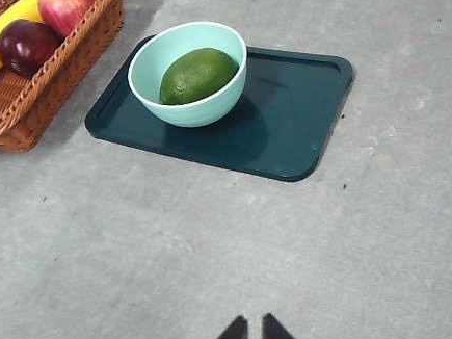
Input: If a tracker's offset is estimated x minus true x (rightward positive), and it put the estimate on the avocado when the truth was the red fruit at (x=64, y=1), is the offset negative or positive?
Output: positive
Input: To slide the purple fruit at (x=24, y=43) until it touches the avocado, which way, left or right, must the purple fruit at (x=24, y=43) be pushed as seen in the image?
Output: right
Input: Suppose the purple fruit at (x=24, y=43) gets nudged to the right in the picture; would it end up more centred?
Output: yes
